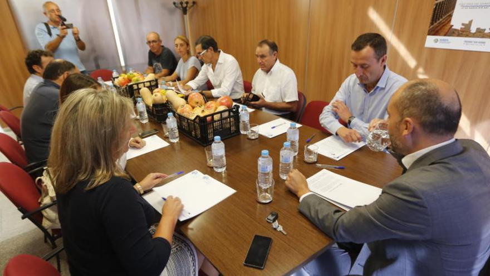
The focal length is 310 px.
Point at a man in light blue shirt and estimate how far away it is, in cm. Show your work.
Position in the image: (362, 91)
Edge pixels: (343, 140), (383, 37)
Apparent size = √((383 - 343)² + (140 - 37)²) = 110 px
Physical size ≈ 54.9 cm
Distance from the camera = focal length × physical size / apparent size = 310 × 54.9 / 110 = 154.7 cm
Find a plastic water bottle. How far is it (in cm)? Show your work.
Position in the image: (285, 160)
Edge pixels: (283, 178), (288, 141)
Apparent size = √((288 - 283)² + (178 - 141)²) = 37 px
Physical size ≈ 13.7 cm
Distance from the camera = focal length × physical size / apparent size = 310 × 13.7 / 37 = 114.8 cm
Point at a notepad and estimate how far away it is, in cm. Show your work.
Position in the image: (191, 193)
Edge pixels: (143, 197), (234, 190)
Apparent size = √((234 - 143)² + (197 - 190)²) = 91 px
Physical size ≈ 32.1 cm
Distance from the camera = focal length × physical size / apparent size = 310 × 32.1 / 91 = 109.4 cm
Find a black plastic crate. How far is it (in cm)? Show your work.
Position in the image: (210, 127)
Edge pixels: (179, 130), (239, 122)
Apparent size = √((239 - 179)² + (130 - 122)²) = 61 px
Physical size ≈ 29.1 cm
Distance from the camera = focal length × physical size / apparent size = 310 × 29.1 / 61 = 147.9 cm
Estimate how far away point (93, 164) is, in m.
0.86
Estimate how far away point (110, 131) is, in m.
0.87
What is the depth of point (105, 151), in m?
0.87
